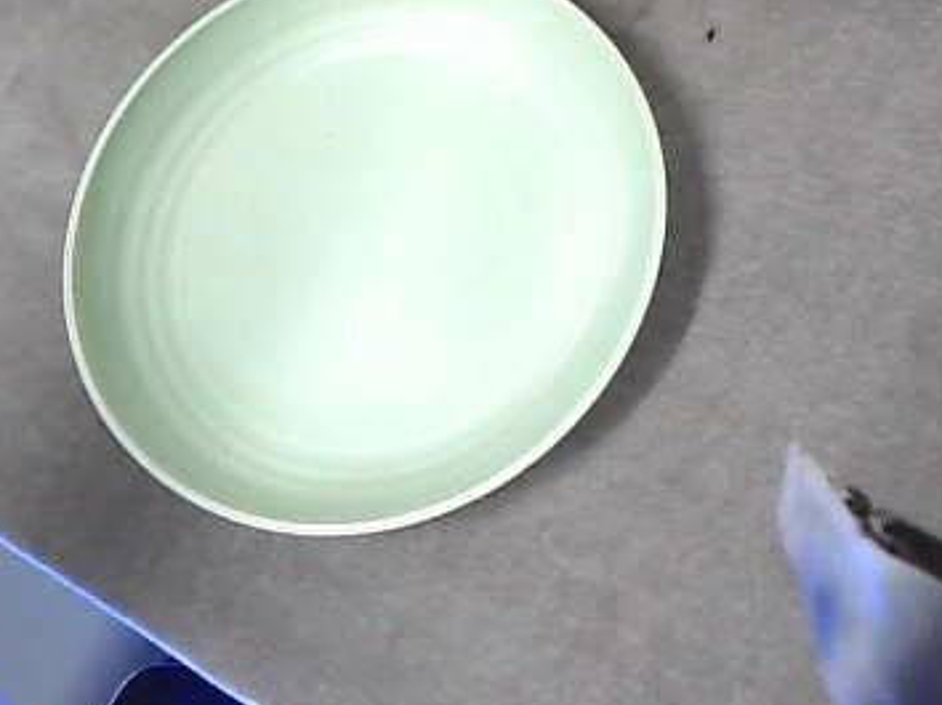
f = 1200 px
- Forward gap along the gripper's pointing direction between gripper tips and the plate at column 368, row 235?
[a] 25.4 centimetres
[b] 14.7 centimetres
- a
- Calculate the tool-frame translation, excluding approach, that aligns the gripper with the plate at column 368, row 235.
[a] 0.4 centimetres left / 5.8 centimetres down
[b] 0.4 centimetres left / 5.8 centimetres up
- a
